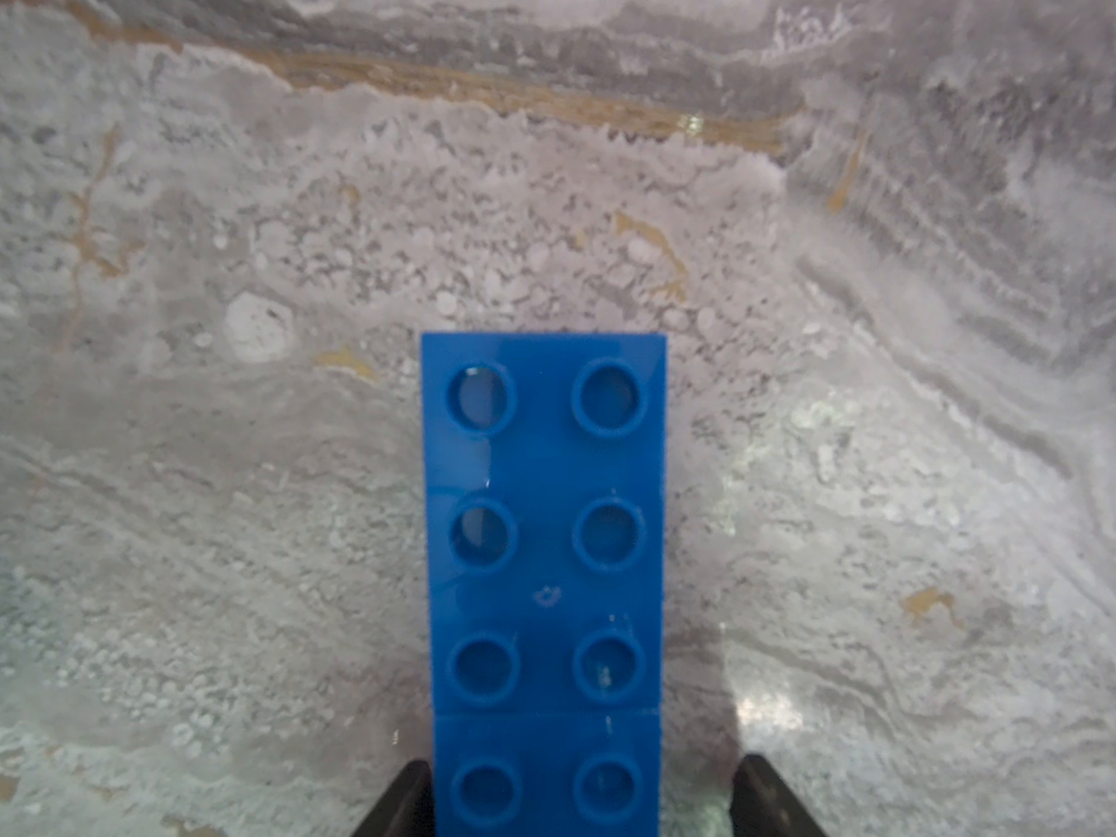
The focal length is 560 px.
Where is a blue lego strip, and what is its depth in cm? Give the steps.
Pixel: (544, 580)
Edge pixels: (430, 652), (661, 652)
Size in the image = 661 - 430 = 231 px
Physical size ≈ 3.1 cm
Distance = focal length × physical size / size in the image = 560 × 3.1 / 231 = 7.5 cm
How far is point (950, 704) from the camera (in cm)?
10.0
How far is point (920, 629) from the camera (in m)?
0.098
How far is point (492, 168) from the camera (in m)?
0.086
